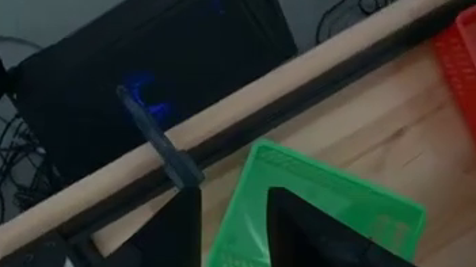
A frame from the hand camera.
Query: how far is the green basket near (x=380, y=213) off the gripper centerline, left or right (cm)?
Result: I'd say 14 centimetres right.
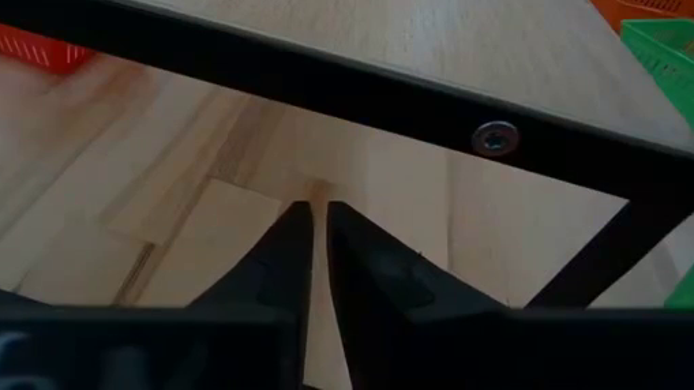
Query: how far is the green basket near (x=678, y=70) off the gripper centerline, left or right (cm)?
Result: I'd say 32 centimetres right.
